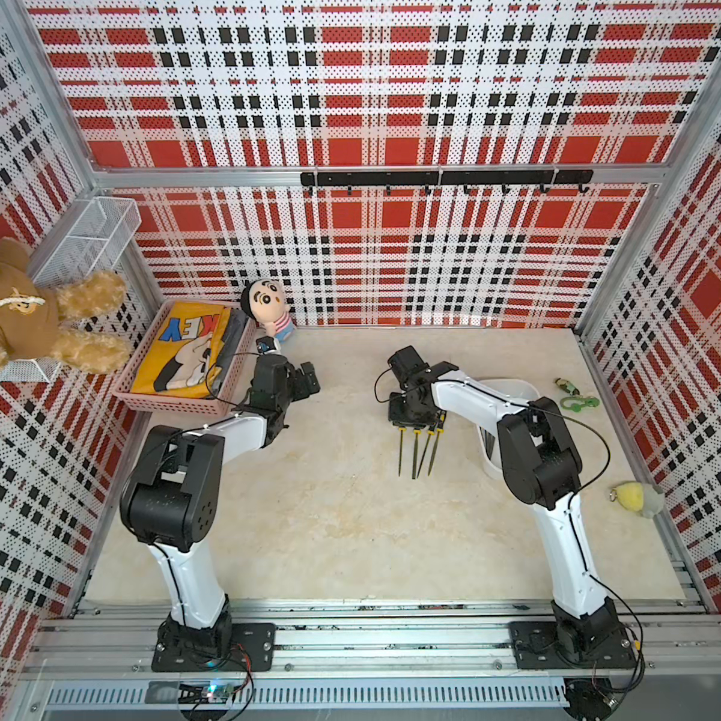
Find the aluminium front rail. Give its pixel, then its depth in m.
(398, 633), 0.775 m
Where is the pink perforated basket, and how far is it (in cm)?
(185, 404), 102.1 cm
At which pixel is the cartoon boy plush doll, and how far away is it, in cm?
(264, 298), 110.6 cm
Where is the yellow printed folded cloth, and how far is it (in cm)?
(183, 356), 108.7 cm
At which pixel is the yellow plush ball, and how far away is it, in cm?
(630, 494), 87.7 cm
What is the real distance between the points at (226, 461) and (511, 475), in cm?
40.0
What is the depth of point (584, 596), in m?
0.635
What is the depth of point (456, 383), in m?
0.734
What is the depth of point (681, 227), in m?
0.915
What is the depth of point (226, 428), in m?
0.624
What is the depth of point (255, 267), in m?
1.140
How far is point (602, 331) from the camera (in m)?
1.211
